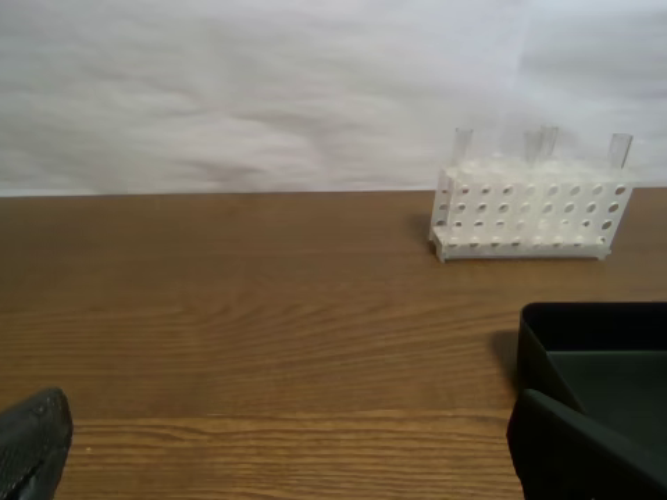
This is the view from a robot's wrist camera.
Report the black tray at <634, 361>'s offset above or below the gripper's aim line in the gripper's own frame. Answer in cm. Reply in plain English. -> The up/down move of the end effector in its own frame that lines it up with the black tray at <634, 361> is 15 centimetres down.
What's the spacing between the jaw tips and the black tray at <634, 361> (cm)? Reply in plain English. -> The straight-line distance between the gripper tips and the black tray at <634, 361> is 36 centimetres.
